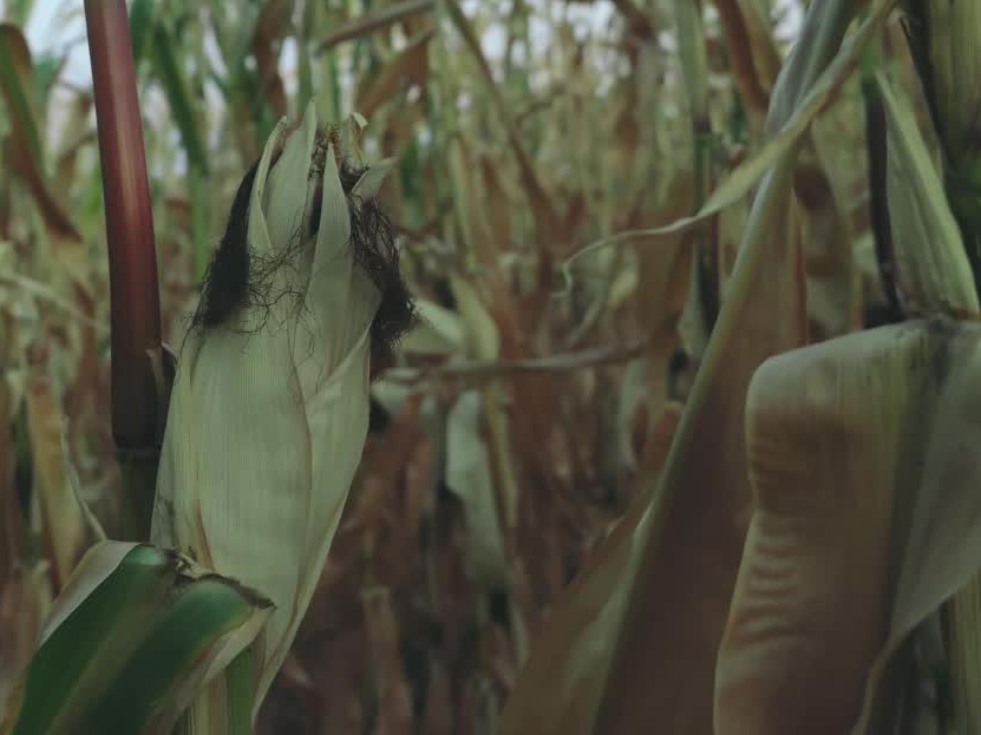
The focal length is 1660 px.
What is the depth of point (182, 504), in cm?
65.2
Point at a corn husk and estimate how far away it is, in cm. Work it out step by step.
Pixel: (278, 398)
Opposite edges: (255, 707), (309, 107)
Apparent size = √((309 - 255)² + (707 - 107)²) = 602 px
Physical size ≈ 24.0 cm
Distance from the camera = focal length · physical size / apparent size = 1660 · 24.0 / 602 = 66.2 cm
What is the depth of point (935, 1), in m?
0.704
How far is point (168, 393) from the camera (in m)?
0.674
